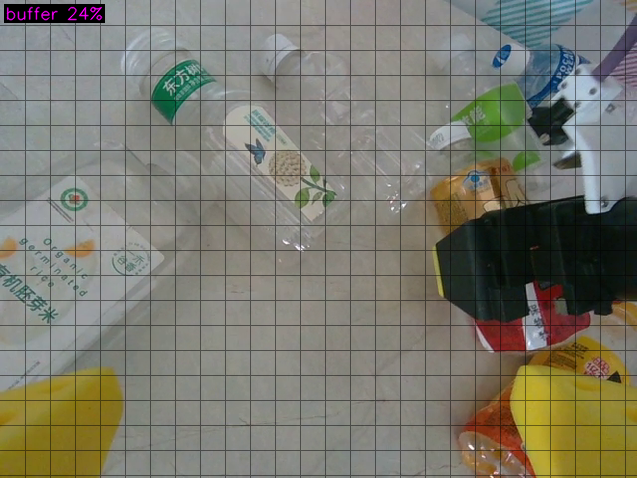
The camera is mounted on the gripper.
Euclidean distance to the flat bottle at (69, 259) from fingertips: 5.5 inches
